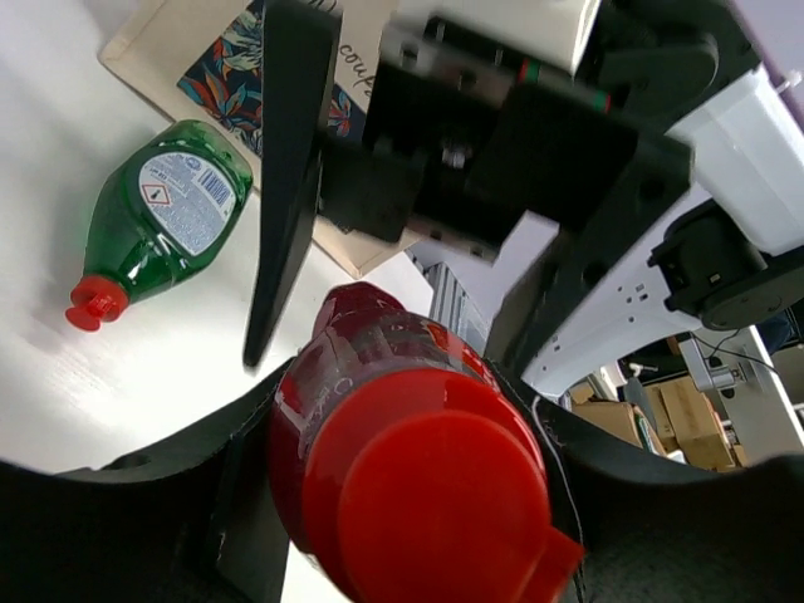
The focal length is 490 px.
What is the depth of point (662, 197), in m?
0.15
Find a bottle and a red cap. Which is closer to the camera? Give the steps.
Bottle: pixel (168, 207), depth ≈ 35.3 cm
Red cap: pixel (98, 300), depth ≈ 29.4 cm
Depths: 29.4 < 35.3
Closer: red cap
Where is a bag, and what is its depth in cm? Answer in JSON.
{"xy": [189, 53], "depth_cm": 41.9}
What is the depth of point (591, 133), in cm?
15.0
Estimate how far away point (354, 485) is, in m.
0.06
